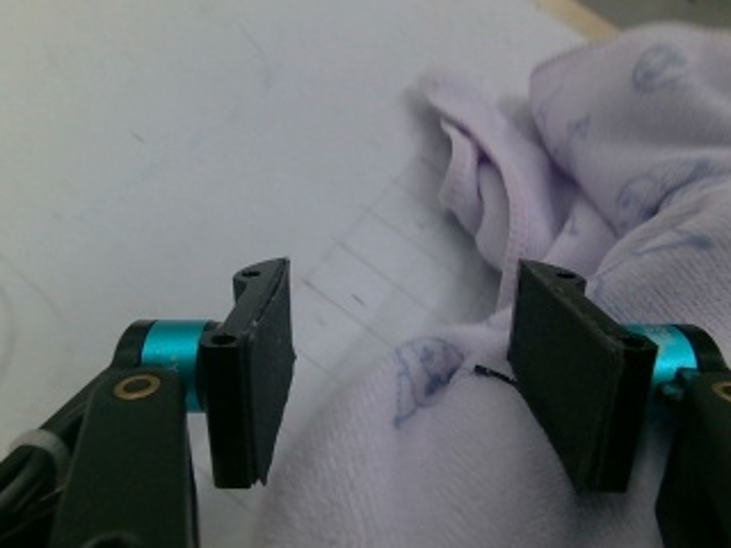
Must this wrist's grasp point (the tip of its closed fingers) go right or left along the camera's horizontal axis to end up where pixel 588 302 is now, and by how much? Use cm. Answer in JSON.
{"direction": "right", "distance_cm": 3.2}

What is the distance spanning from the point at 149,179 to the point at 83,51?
6.2 centimetres

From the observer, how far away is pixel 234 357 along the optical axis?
7.1cm

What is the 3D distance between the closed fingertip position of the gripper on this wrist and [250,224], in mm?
64

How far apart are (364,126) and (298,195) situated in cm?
4.9

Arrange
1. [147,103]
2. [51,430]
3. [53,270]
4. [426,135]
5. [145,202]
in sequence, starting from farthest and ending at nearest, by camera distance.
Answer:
[426,135], [147,103], [145,202], [53,270], [51,430]

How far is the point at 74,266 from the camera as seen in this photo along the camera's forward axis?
12.9cm

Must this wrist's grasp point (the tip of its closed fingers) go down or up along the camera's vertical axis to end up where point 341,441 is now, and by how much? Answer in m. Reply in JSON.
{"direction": "down", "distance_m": 0.024}

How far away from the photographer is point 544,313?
0.092 metres

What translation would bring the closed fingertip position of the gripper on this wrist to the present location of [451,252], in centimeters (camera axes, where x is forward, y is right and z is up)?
(6.3, 2.3, 1.5)

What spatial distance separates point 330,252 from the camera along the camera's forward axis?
159 mm

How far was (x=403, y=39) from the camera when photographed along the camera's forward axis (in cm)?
24.3

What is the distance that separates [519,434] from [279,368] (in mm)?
47

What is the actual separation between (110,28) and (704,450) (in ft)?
0.701

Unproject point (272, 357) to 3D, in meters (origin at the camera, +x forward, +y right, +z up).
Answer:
(0.086, -0.016, -0.015)

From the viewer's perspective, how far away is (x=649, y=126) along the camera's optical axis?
0.163m

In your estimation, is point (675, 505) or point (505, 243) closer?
point (675, 505)

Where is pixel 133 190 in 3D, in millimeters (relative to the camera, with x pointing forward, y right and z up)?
(147, -70, 25)

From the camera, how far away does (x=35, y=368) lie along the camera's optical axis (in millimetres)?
113

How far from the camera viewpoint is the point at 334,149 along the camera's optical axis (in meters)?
0.185

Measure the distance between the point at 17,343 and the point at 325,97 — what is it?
13.9cm

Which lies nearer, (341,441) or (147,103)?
(341,441)

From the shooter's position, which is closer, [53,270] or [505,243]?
[53,270]

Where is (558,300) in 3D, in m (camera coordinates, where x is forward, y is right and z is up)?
(0.088, 0.034, -0.005)

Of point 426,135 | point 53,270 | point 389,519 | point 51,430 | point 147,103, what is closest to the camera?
point 51,430

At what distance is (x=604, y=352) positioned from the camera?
7.4 cm

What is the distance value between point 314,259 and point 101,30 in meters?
0.119
